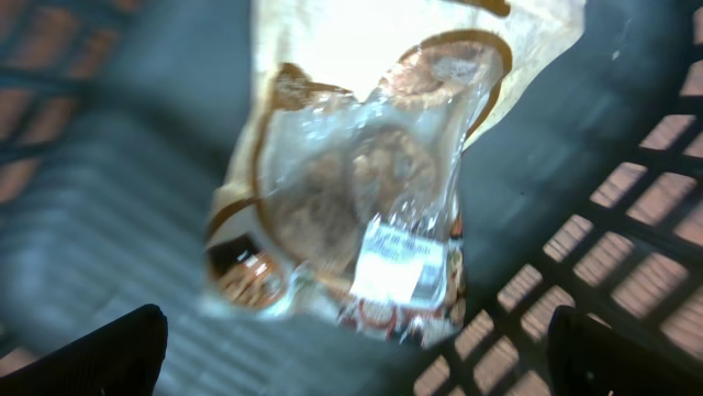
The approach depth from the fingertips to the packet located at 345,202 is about 9.4 centimetres.
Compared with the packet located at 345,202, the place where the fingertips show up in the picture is lower.
